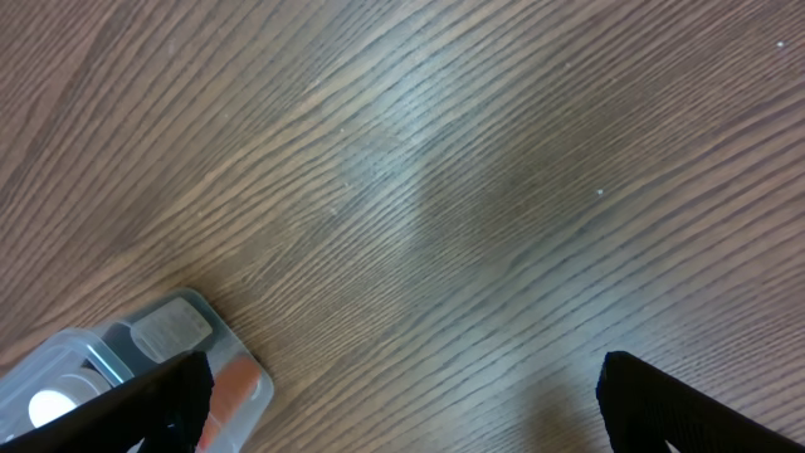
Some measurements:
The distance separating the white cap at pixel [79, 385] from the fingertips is 20.9 cm.
